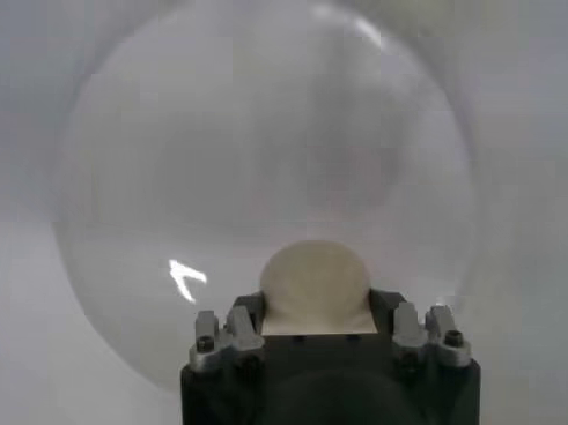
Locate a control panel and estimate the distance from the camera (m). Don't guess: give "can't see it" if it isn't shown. can't see it
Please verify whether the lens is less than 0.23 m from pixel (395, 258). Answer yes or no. No
